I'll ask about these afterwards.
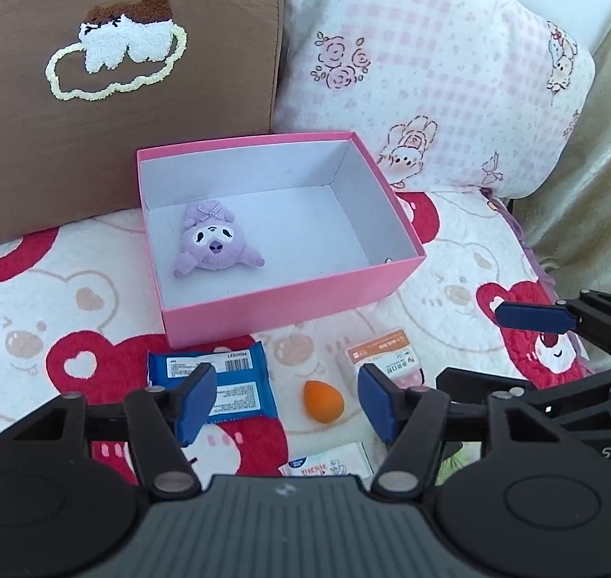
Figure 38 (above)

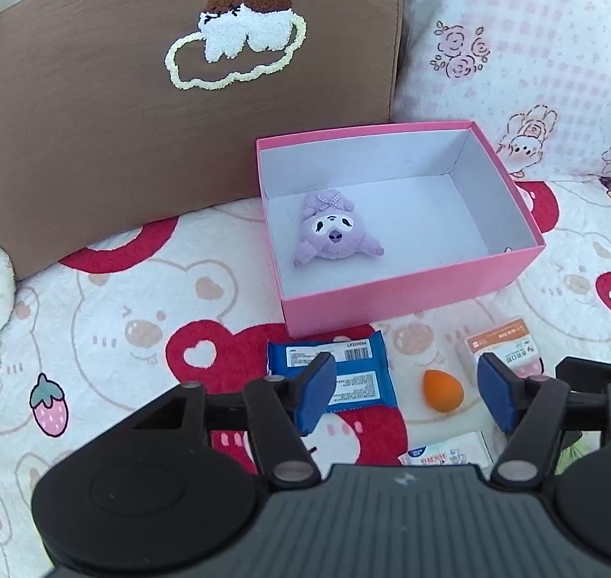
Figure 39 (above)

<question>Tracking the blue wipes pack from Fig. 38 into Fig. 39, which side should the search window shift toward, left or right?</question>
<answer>right</answer>
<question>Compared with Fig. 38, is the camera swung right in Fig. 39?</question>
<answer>no</answer>
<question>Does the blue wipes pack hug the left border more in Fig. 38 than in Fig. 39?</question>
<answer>yes</answer>
